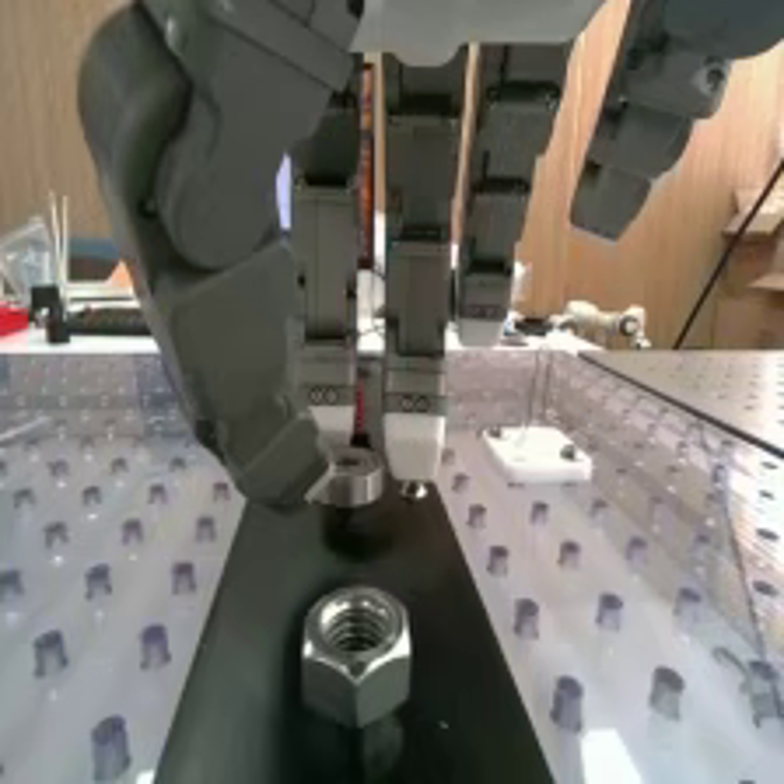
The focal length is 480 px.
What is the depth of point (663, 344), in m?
2.914
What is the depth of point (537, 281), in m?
2.628
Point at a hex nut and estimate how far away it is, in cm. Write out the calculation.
Position in the image: (337, 691)
Edge pixels: (302, 658), (407, 658)
Size in the image = 407 - 302 = 105 px
Actual size ≈ 1.7 cm
Distance from the camera = focal length · actual size / size in the image = 480 · 1.7 / 105 = 7.8 cm
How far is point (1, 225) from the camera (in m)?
2.370
